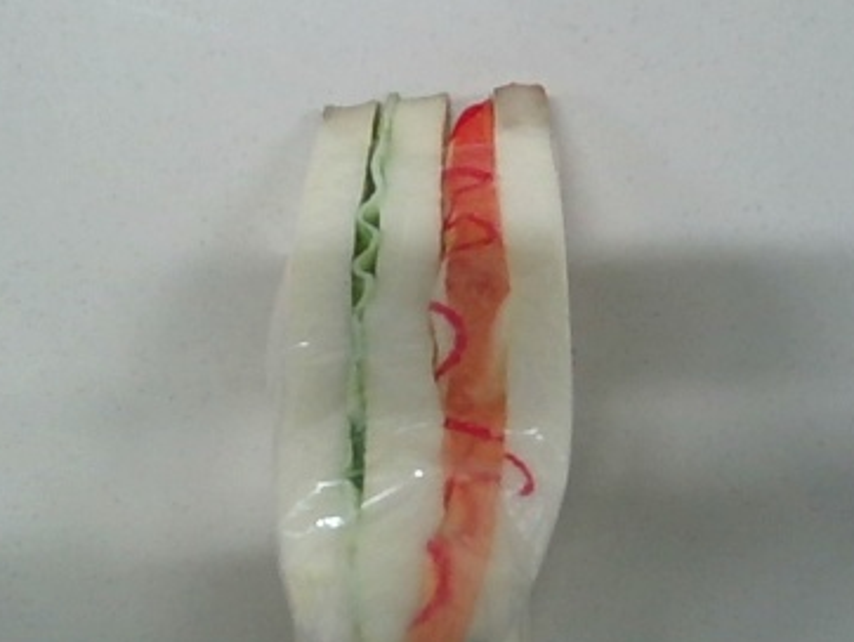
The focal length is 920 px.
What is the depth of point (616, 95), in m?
0.20
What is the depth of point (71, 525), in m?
0.22
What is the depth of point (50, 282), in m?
0.20
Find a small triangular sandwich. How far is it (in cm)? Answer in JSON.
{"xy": [423, 454], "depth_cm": 13.5}
